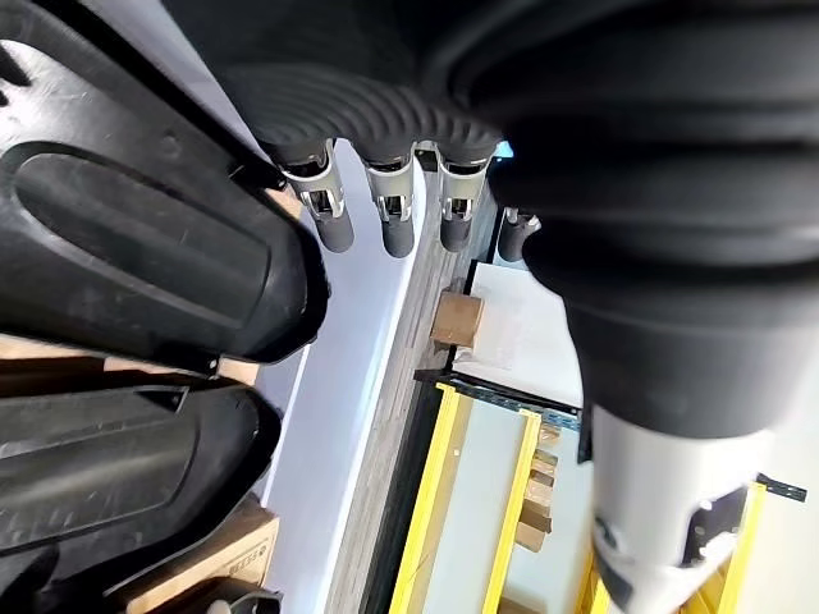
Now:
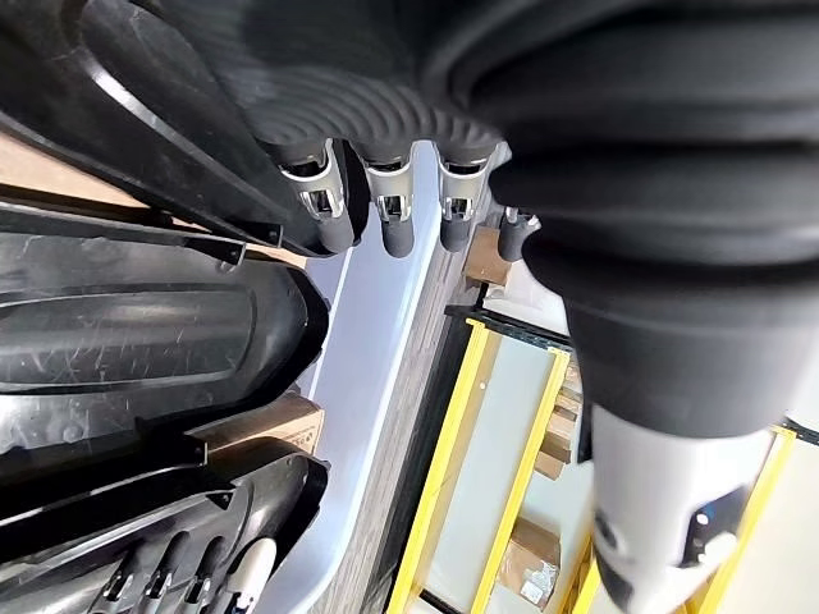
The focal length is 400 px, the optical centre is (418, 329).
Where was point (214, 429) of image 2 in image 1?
[141, 579]
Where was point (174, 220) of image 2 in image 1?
[107, 363]
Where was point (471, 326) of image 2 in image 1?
[441, 391]
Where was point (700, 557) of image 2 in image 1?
on the gripper
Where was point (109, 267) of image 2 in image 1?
[27, 422]
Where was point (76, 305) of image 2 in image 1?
out of view
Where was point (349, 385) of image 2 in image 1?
[303, 498]
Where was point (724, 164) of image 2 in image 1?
on the gripper
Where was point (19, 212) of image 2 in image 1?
out of view
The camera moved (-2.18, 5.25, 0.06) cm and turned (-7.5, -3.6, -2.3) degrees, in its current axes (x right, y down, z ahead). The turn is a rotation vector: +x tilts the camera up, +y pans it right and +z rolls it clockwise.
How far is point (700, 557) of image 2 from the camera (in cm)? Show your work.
In image 1: it moves with the camera, so can't triangulate
Estimated depth ≈ 6.4 cm
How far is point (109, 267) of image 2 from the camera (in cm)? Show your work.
In image 1: (27, 422)
Lens distortion: small
Without the rotation = (27, 422) rotated by (7.5, 3.6, 2.3) degrees = (78, 351)
Disparity in y = 351 − 267 = 84 px
Pixels from centre = 351 − 329 = 22 px
Depth = (focal length × move down − pixels from centre × move ahead) / disparity = (400 × 5.25 − 22 × 0.06) / 84 = (2100 − 1.32) / 84 = 2098.68 / 84 = 25.0 cm
